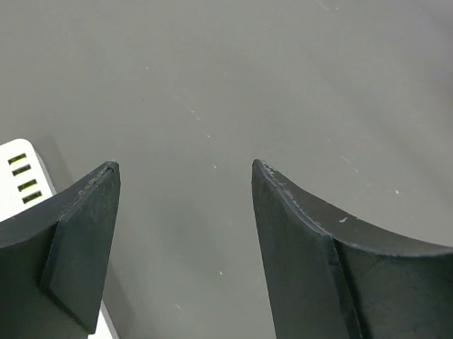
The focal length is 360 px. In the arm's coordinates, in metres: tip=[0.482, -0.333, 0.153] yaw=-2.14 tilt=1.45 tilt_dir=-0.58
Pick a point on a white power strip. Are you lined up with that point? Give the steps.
White power strip: pixel (6, 175)
Spot straight below the gripper: (170, 246)
Gap right in the picture ~ -0.114 m
Gap up in the picture ~ 0.036 m
Picture right, in the arm's axes = (cos(yaw), sin(yaw)) = (cos(-2.14), sin(-2.14)) = (-0.539, -0.842)
Picture up, in the arm's axes = (-sin(yaw), cos(yaw)) = (0.842, -0.539)
Move = gap right * picture right + gap up * picture up = -0.114 * (-0.539, -0.842) + 0.036 * (0.842, -0.539) = (0.092, 0.077) m
Target = tip + move = (0.482, -0.333) + (0.092, 0.077) = (0.574, -0.256) m
Distance to move = sqrt(0.092**2 + 0.077**2) = 0.120 m
Lined up (within 0.02 m)? 0.120 >= 0.02, so no
